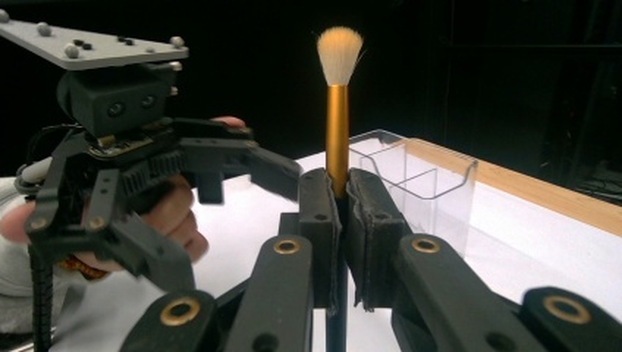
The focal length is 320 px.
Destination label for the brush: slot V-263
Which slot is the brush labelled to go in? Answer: Slot V-263
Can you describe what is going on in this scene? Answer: A black gripper holds a brush upright over a white surface, with a clear divided container behind it. On the left, a person's hand is holding another black gripper device with a camera-like module and a grey plate on top. The background is dark.
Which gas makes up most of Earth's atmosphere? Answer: Nitrogen
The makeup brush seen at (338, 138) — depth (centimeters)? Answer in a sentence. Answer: The makeup brush seen at (338, 138) sits about 11.3 centimeters away.
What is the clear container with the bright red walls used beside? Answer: Its walls are transparent, not red.
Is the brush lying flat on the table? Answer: No, it is being held upright.
